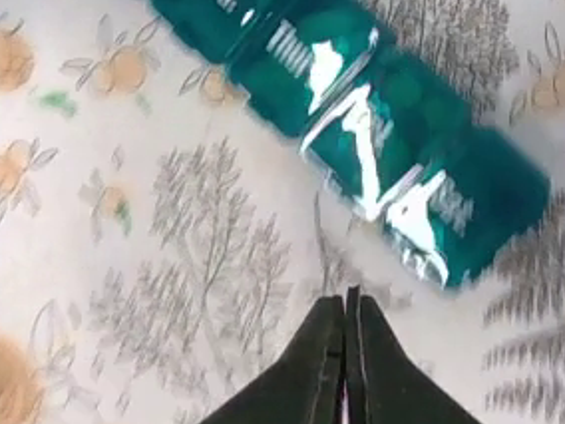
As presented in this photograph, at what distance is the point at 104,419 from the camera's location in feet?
0.900

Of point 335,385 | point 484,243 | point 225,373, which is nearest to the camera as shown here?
point 335,385

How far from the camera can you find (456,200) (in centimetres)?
19.5

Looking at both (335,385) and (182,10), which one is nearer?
(335,385)

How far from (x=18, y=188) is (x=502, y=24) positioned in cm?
16.4

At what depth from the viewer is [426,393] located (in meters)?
0.095

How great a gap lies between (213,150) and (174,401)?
86 mm

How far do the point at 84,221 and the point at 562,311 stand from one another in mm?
153

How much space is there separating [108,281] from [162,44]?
0.080 meters

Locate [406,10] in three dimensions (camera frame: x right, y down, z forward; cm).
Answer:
(3.5, -5.6, 21.4)

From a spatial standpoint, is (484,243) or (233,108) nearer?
(484,243)

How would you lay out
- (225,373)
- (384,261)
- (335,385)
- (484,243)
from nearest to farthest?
(335,385) → (484,243) → (384,261) → (225,373)

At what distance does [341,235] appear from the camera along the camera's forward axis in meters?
0.233

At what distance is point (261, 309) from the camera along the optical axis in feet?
0.808

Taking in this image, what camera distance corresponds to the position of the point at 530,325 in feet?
0.716

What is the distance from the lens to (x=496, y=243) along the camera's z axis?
0.197 m

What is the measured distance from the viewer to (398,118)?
7.73 inches

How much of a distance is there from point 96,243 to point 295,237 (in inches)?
2.71

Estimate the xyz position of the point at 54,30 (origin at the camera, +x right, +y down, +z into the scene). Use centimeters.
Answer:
(-7.1, -5.7, 25.3)

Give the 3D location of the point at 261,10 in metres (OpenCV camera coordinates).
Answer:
(-0.005, -0.052, 0.203)

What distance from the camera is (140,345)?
264mm

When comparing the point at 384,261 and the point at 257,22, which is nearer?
the point at 257,22

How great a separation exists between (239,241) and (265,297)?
1.9 cm
